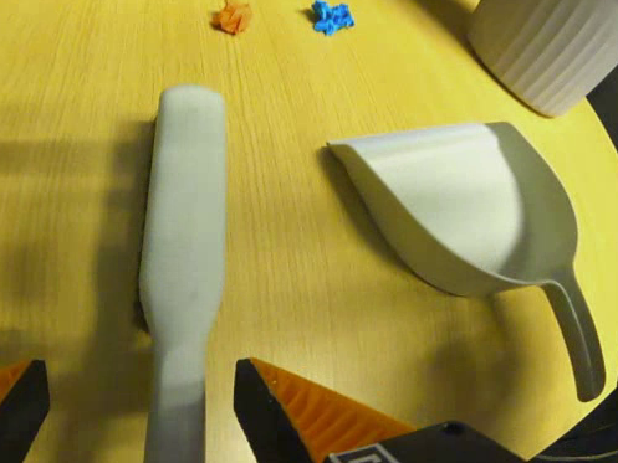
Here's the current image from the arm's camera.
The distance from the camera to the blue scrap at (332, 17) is 33.5 centimetres.
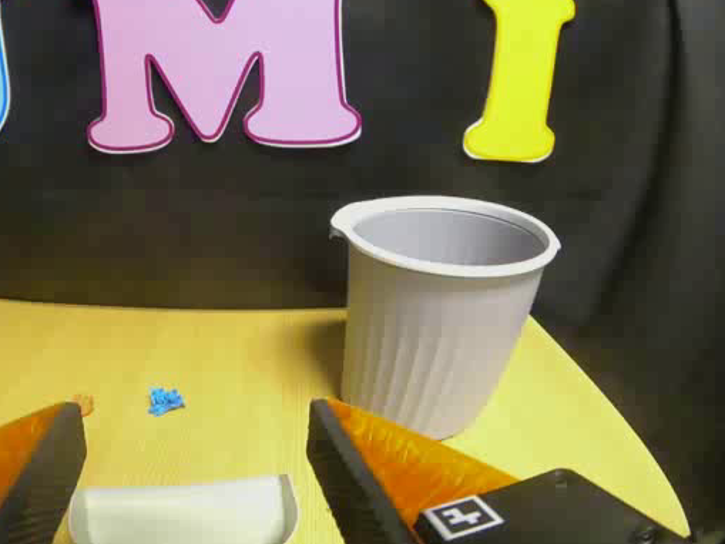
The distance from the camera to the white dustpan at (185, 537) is 33.8 centimetres.
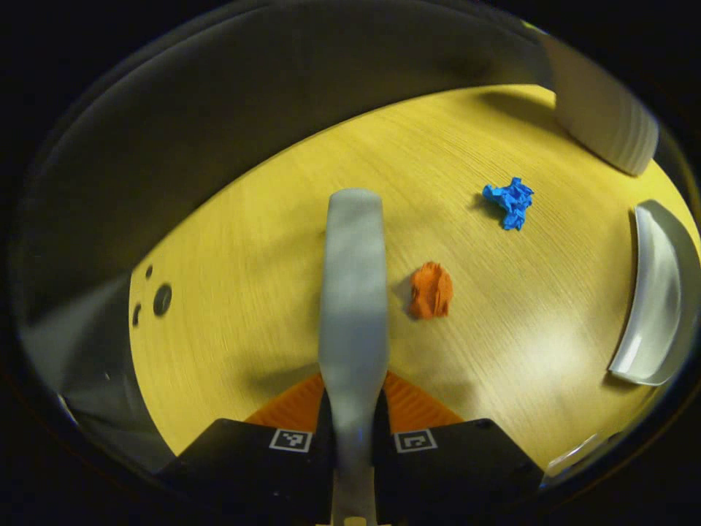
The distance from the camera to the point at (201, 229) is 25.4 centimetres.
